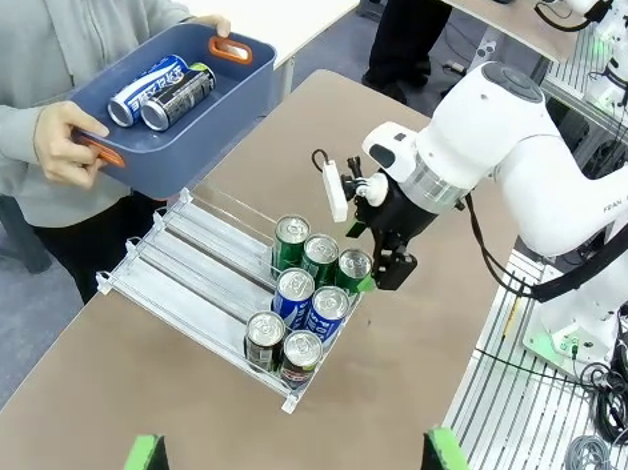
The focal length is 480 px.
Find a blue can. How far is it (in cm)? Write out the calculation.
Pixel: (331, 304)
Edges: (312, 304), (341, 321)
Span in the image = sqrt((341 - 312)^2 + (321 - 304)^2) = 34 px
Real span: about 4.5 cm
Depth = focal length * real span / span in the image = 480 * 4.5 / 34 = 63.5 cm
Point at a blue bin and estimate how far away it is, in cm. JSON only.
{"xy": [156, 164], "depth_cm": 53.9}
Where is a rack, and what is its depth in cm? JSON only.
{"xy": [202, 273], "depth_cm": 79.5}
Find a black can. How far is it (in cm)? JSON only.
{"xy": [175, 100], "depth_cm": 61.0}
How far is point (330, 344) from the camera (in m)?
0.73
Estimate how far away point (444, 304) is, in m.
0.83
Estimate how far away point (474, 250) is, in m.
0.90
